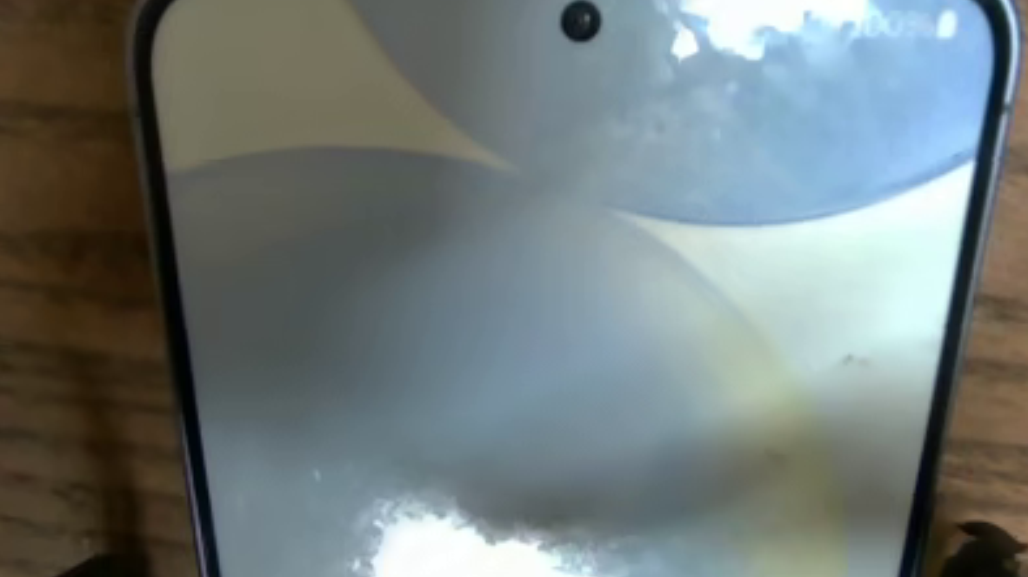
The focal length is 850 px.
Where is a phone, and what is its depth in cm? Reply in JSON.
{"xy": [570, 189], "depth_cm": 7.9}
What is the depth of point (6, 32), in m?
0.078
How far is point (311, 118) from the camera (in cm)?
7.6
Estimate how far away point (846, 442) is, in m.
0.090
